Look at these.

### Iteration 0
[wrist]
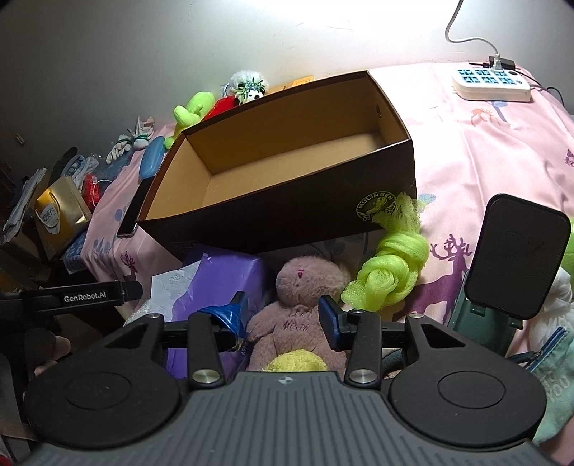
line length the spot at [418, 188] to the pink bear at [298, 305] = 21.2 cm
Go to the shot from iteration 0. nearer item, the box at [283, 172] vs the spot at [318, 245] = the spot at [318, 245]

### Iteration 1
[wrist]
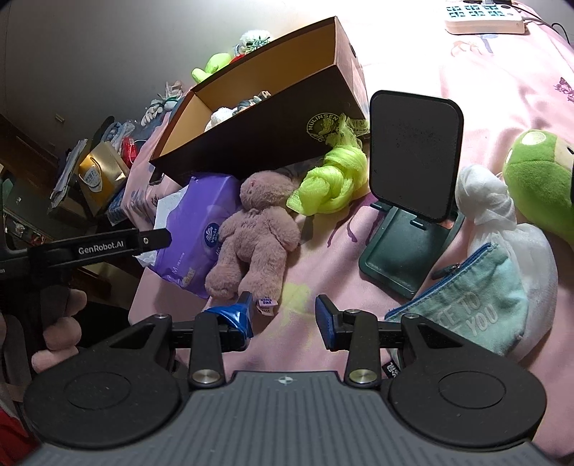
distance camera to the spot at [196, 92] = 47.0 cm
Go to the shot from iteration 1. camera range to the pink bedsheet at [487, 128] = 21.0 cm
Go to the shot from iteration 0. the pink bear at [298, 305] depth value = 23.1 cm

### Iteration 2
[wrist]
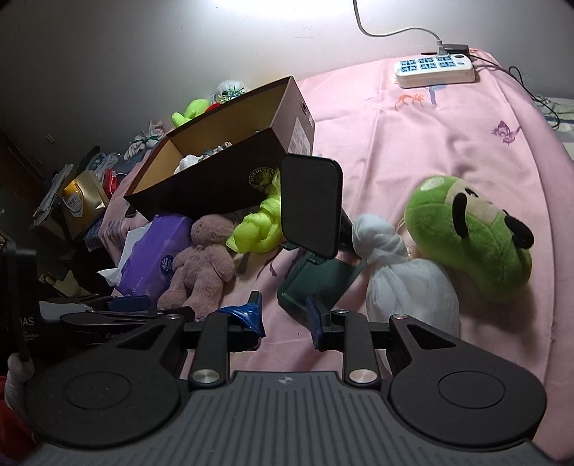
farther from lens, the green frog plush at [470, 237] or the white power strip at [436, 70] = the white power strip
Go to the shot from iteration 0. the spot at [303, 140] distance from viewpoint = 42.9 cm
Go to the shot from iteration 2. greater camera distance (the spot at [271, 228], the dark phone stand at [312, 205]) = the spot at [271, 228]

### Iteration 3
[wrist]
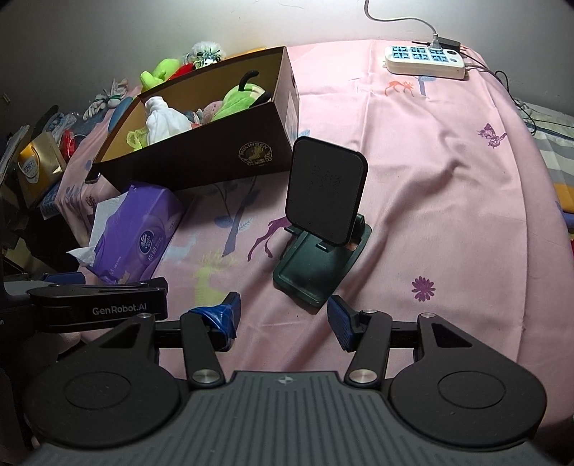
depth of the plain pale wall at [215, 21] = 55.6 cm
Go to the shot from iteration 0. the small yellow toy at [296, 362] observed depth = 17.2 cm
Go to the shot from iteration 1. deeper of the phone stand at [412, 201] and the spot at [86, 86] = the spot at [86, 86]
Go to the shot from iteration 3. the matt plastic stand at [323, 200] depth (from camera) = 22.2 cm
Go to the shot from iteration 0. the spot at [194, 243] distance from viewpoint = 30.8 cm
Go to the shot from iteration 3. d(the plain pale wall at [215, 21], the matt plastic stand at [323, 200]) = 69.8 cm
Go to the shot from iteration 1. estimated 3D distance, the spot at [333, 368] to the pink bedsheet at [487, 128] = 28.6 cm
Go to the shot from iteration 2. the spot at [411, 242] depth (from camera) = 25.1 cm
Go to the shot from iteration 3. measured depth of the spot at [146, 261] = 31.9 cm
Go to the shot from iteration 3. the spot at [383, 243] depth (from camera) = 27.0 cm
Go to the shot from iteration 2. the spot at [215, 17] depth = 56.0 cm
